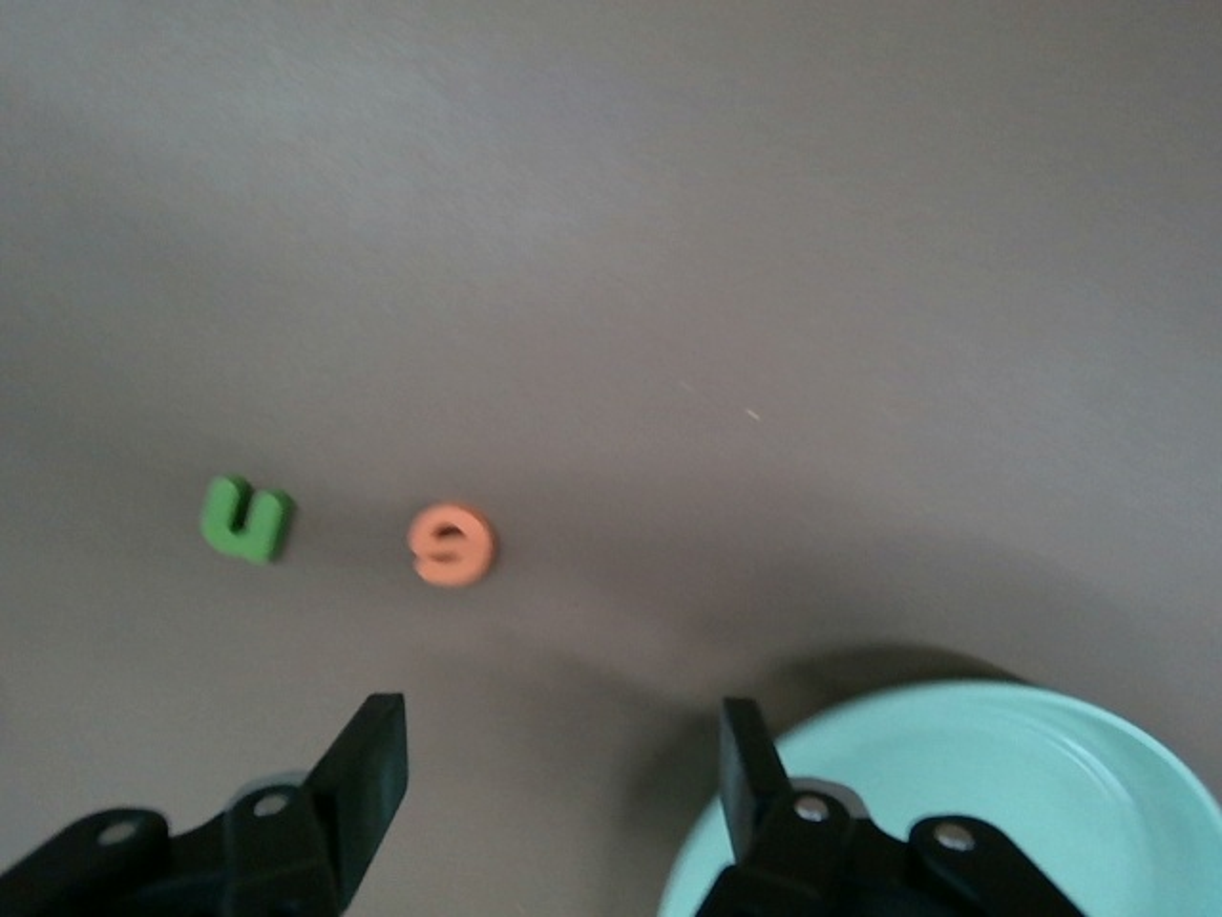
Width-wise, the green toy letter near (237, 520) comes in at 2.7 cm.
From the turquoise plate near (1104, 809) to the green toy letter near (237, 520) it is 31.0 cm.
